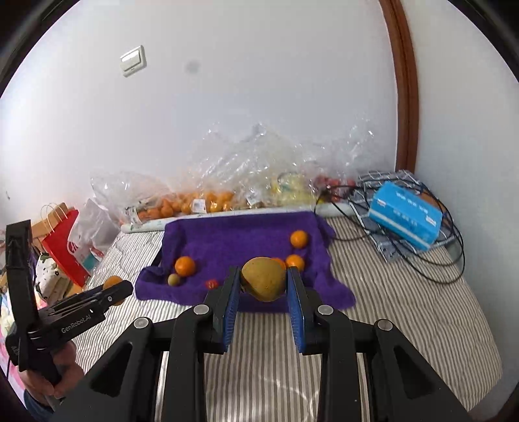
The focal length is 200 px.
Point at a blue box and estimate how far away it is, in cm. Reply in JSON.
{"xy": [399, 210], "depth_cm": 31.6}
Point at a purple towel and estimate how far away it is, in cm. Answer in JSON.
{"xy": [219, 243], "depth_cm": 43.1}
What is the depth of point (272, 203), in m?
0.468
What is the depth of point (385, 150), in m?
0.535
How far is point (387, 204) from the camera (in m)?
0.330
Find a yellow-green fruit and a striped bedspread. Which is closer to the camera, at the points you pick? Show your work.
Yellow-green fruit: pixel (263, 277), depth ≈ 11.0 cm
Striped bedspread: pixel (262, 380), depth ≈ 20.1 cm
Compare the depths: 11.0 < 20.1
Closer: yellow-green fruit
